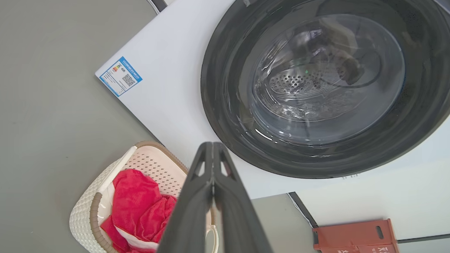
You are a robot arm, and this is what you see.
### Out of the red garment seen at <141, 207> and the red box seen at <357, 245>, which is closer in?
the red garment

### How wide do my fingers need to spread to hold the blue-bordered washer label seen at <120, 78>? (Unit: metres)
approximately 0.066 m

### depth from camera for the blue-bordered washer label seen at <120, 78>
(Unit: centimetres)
approximately 52.6 cm

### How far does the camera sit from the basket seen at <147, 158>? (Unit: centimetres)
approximately 50.4 cm

